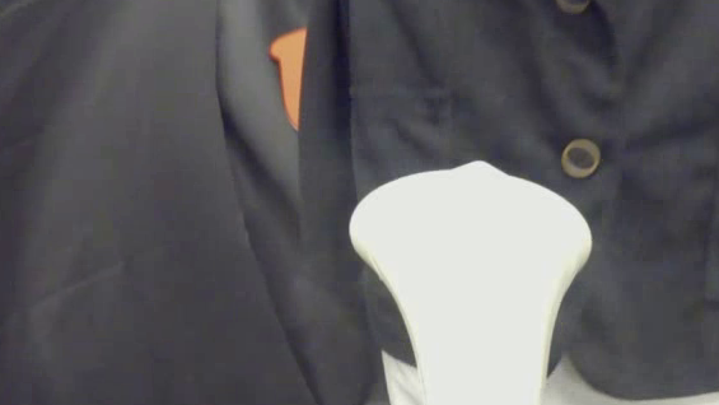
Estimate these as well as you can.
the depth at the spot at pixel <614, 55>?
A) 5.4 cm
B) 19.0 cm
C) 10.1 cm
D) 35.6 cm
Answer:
B
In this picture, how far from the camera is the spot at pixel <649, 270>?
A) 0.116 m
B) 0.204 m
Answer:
B
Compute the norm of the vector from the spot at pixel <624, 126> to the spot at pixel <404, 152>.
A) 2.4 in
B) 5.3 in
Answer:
B
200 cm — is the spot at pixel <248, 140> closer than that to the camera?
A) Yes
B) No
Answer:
A
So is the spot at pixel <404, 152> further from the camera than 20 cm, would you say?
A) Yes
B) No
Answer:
A
